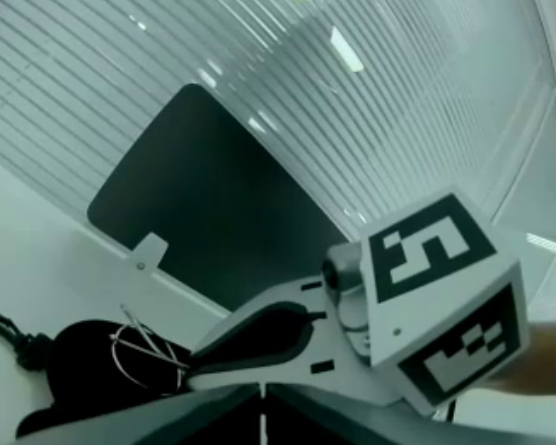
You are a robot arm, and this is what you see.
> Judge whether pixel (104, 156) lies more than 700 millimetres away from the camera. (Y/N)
N.
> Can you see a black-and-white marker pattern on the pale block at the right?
Yes, on its faces.
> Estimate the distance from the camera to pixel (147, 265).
Estimated at 327 millimetres.
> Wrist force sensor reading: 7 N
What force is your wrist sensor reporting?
My wrist force sensor reads 7 N.
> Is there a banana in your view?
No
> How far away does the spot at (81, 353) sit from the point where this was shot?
Its depth is about 123 millimetres.
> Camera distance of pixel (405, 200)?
I'd estimate 537 millimetres.
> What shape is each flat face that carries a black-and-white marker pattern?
Square
